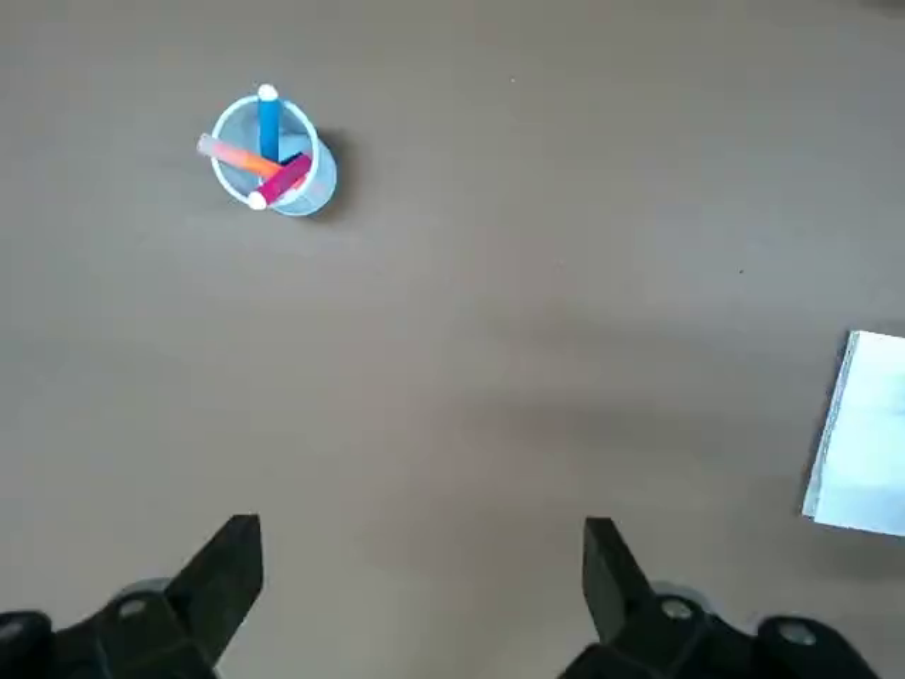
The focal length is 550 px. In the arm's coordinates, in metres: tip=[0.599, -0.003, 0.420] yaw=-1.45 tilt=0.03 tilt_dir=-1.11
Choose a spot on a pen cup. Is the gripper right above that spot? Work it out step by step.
Pen cup: at (273, 157)
Going straight down, the gripper lands at: (443, 348)
Error right in the picture ≈ -0.152 m
Error up in the picture ≈ 0.181 m
Picture right, in the arm's axes = (cos(yaw), sin(yaw)) = (cos(-1.45), sin(-1.45)) = (0.121, -0.993)
Picture up, in the arm's axes = (-sin(yaw), cos(yaw)) = (0.993, 0.121)
Move = error right × picture right + error up × picture up = -0.152 × (0.121, -0.993) + 0.181 × (0.993, 0.121) = (0.161, 0.173) m
New position = tip + move = (0.599, -0.003) + (0.161, 0.173) = (0.760, 0.170) m
Distance to move = √(0.161² + 0.173²) = 0.236 m
Lined up (within 0.02 m)? 0.236 ≥ 0.02, so no
